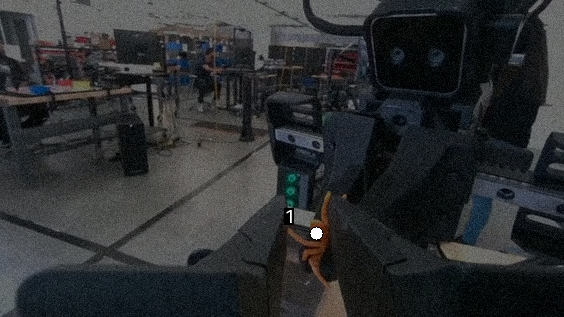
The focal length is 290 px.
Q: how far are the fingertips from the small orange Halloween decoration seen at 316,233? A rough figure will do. Around 1cm.
